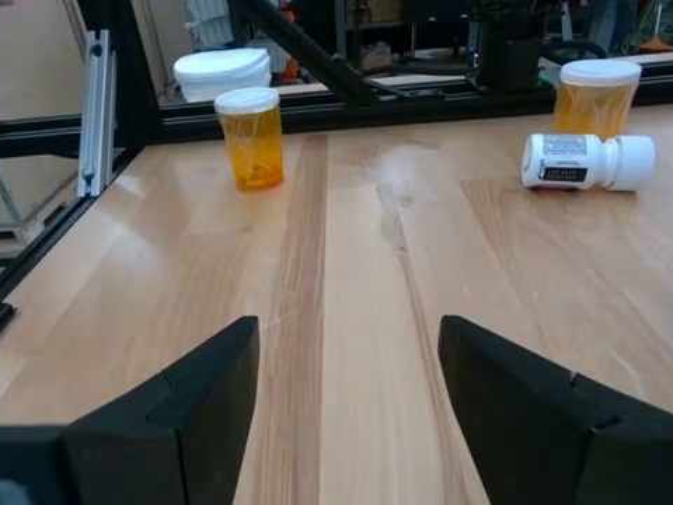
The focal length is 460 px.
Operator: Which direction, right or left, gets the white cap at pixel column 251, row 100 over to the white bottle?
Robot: Right.
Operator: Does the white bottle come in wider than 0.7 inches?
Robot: Yes.
